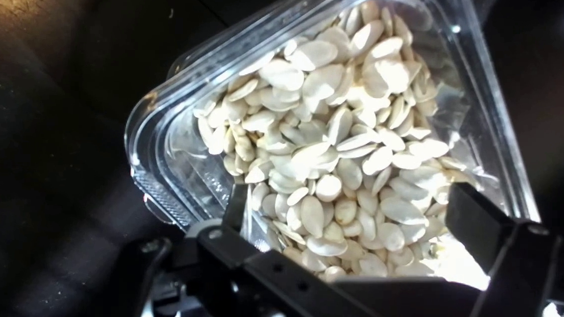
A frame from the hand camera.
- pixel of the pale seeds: (312, 215)
